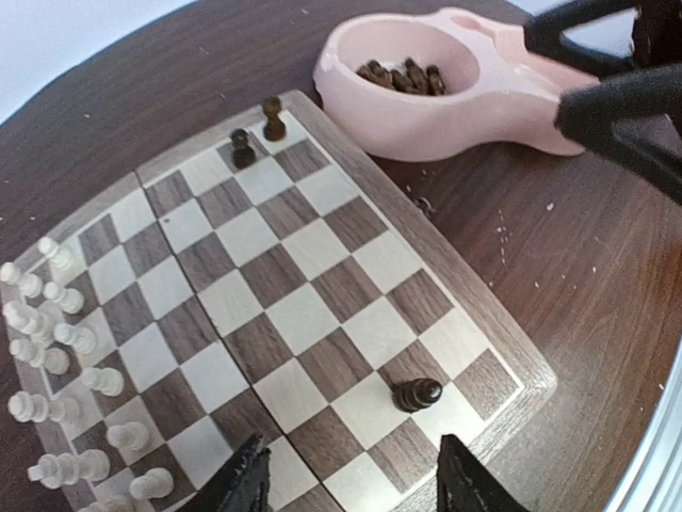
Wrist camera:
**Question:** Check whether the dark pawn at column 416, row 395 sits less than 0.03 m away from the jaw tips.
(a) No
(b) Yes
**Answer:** (a)

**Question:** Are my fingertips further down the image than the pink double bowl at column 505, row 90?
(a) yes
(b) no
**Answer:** (a)

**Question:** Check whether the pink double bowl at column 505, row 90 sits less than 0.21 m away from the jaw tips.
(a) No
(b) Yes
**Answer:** (a)

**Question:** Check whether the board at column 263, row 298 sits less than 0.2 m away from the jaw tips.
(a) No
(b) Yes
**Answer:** (b)

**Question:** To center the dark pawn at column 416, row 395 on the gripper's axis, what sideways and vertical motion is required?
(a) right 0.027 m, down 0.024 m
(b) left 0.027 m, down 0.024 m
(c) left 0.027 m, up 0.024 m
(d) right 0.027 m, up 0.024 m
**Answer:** (a)

